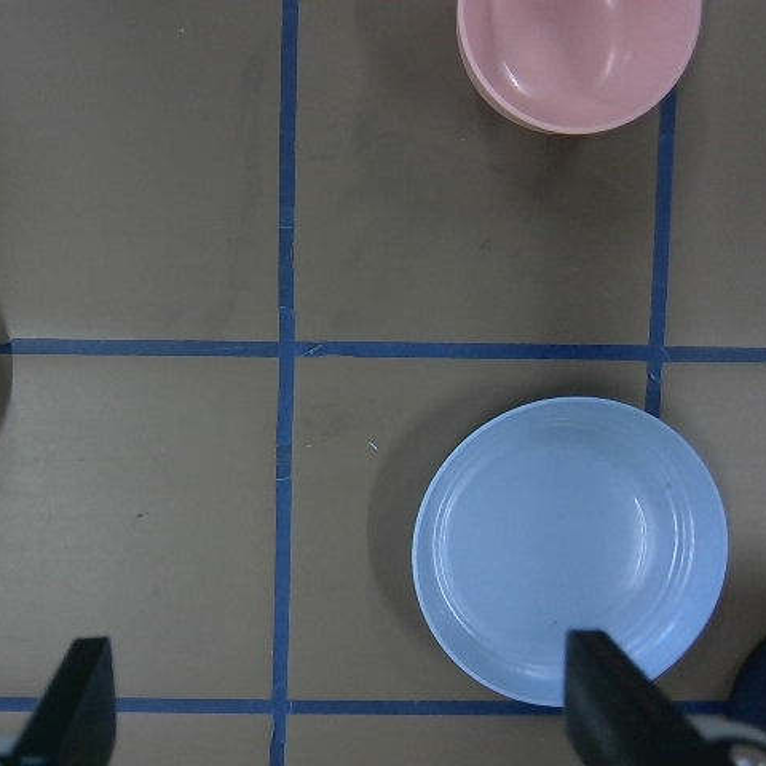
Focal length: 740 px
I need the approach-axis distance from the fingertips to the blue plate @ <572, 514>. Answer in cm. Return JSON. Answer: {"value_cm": 31.9}
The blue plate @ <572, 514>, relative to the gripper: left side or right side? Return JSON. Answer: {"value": "right"}
